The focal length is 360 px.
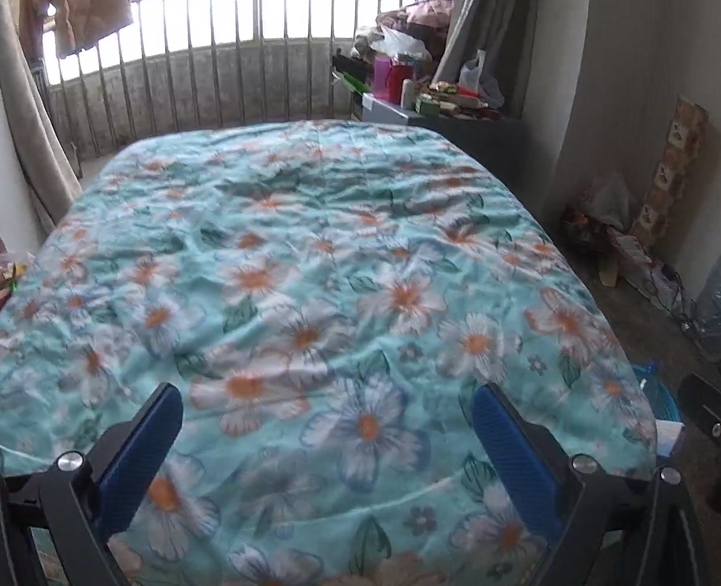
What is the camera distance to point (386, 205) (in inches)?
15.57

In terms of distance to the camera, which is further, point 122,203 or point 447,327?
point 122,203

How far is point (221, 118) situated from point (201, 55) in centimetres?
46.8

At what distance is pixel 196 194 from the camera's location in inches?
15.21

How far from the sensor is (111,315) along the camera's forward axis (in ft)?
0.797

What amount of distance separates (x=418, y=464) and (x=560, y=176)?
146.8cm

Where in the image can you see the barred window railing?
[229,50]

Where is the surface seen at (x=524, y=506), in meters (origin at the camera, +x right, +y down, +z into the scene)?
(0.042, 0.052, 0.071)

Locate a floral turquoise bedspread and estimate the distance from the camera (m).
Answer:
(311,306), 0.270 m

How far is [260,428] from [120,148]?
8.352ft

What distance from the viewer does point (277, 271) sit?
29.8 centimetres

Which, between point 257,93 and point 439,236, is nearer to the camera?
point 439,236

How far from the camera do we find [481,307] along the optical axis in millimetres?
287

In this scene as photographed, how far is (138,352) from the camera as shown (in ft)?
0.727

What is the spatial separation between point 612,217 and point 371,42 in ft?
4.545

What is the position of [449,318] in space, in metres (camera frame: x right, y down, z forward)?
(0.069, 0.019, 0.275)

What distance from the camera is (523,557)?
16.4 cm

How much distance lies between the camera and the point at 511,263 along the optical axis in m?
0.332

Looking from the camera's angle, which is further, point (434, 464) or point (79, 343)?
point (79, 343)
